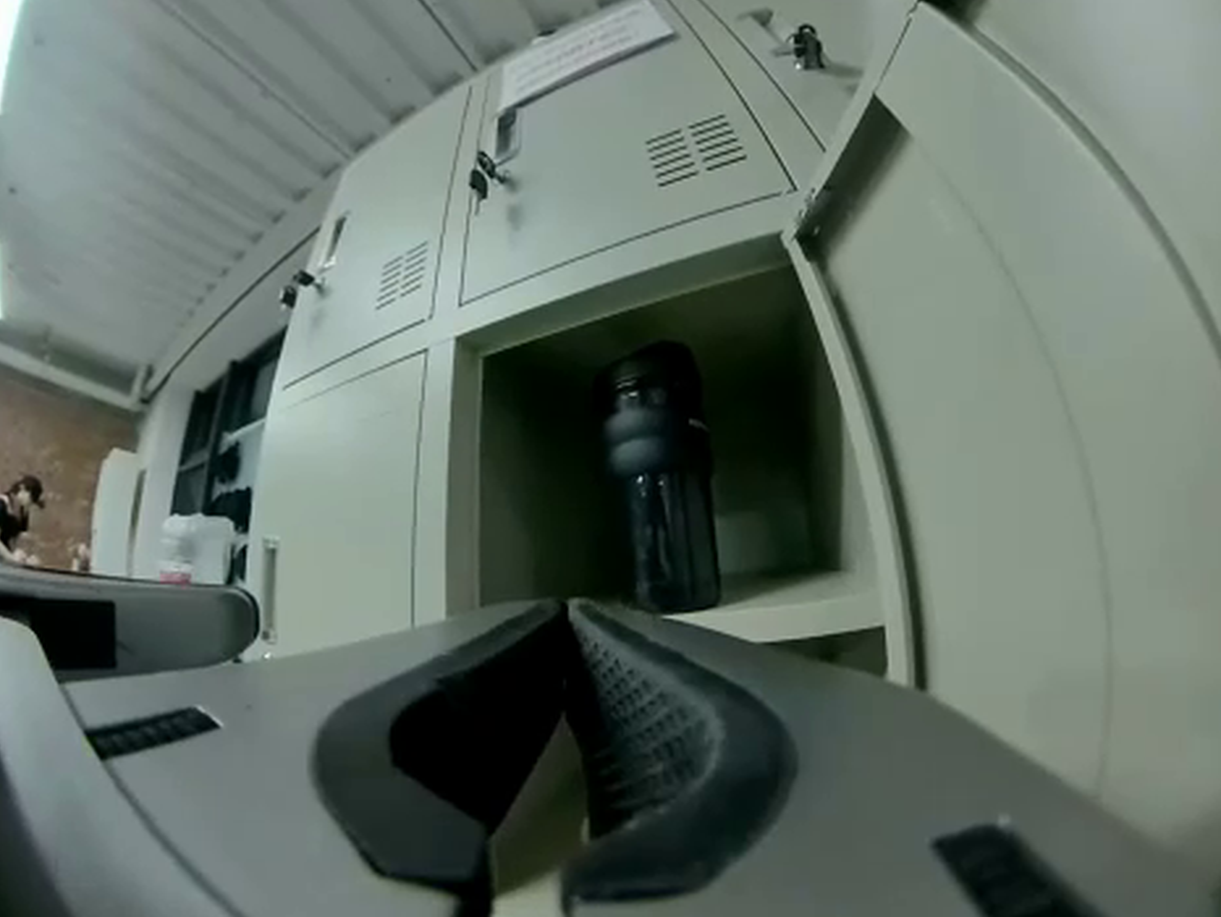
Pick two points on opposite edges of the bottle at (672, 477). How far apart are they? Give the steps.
Physical span ≈ 6.6 cm
Opposite edges: (622, 485), (710, 471)
Span in pixels = √((710 - 622)² + (485 - 471)²) = 89 px
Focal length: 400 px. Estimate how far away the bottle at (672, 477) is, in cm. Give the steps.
Depth = focal length · physical span / span in pixels = 400 · 6.6 / 89 = 29.7 cm
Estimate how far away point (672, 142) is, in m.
0.283
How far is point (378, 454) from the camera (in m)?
0.316
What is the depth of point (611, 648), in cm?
9.0
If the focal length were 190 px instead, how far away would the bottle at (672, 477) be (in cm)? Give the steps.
Depth = focal length · physical span / span in pixels = 190 · 6.6 / 89 = 14.1 cm
